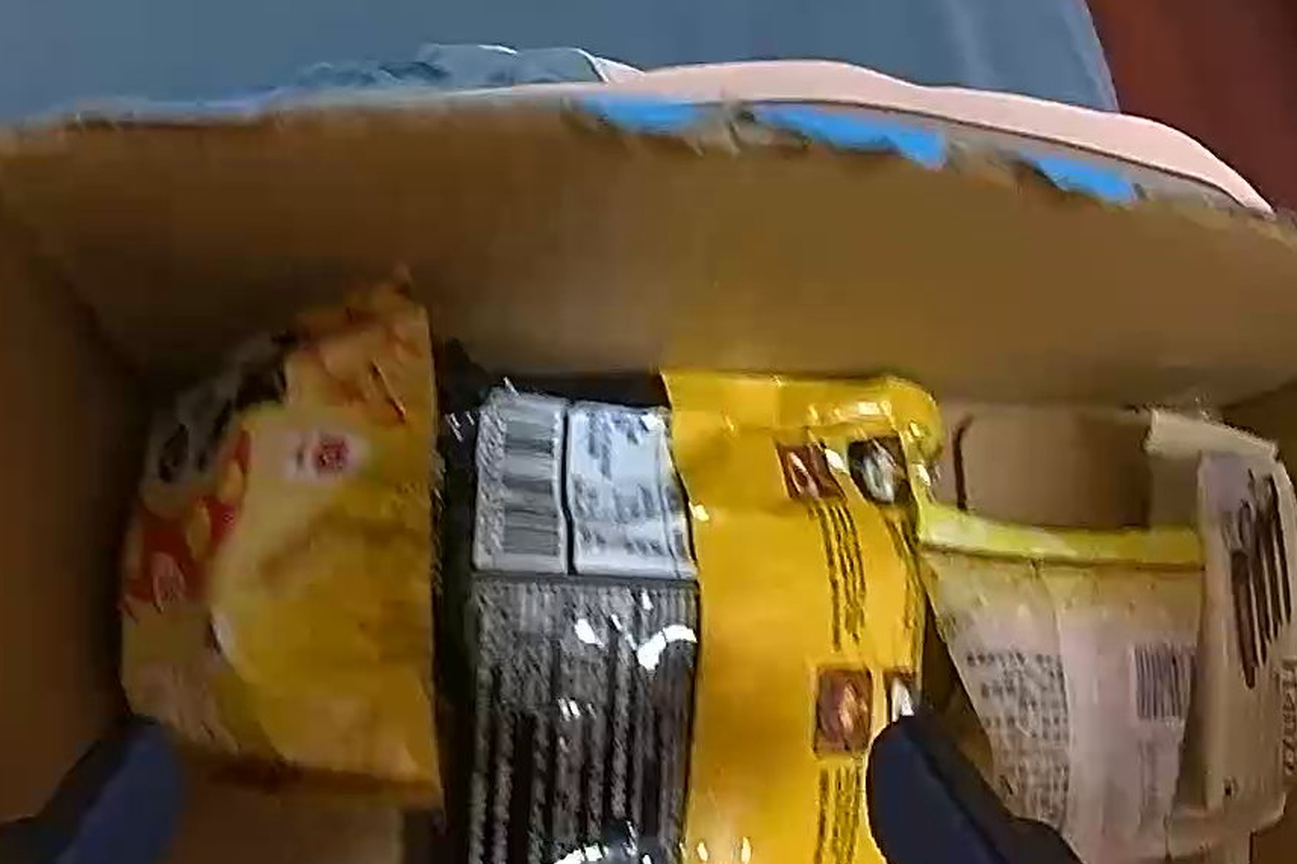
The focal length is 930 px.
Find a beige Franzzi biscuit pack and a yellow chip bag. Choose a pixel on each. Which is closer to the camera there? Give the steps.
Beige Franzzi biscuit pack: pixel (1255, 599), depth ~ 16.9 cm
Yellow chip bag: pixel (286, 554), depth ~ 12.7 cm
Compare the depths: 12.7 < 16.9
Closer: yellow chip bag
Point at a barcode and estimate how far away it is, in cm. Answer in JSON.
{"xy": [1161, 684], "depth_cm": 15.3}
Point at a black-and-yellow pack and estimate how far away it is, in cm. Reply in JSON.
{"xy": [665, 721], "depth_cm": 15.2}
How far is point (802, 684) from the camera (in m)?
0.154
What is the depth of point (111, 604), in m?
0.155
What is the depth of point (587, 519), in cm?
15.9
